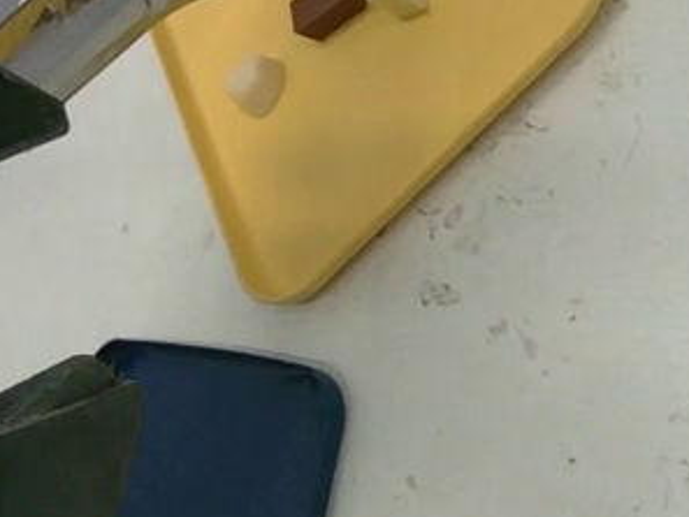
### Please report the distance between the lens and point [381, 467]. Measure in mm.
401 mm.

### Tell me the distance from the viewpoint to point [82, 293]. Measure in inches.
23.3 in.

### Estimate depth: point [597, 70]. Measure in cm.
38.1 cm.

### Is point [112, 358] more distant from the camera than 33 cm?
Yes.

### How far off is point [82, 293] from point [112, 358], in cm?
6.5 cm.

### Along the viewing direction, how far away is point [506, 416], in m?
0.366 m.

